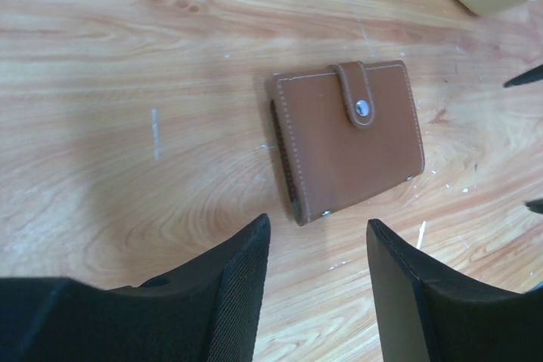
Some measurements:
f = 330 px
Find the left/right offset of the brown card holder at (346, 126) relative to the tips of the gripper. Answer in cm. 1.5 centimeters right, approximately.
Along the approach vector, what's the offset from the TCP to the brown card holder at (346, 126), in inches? Something like 2.6 inches.
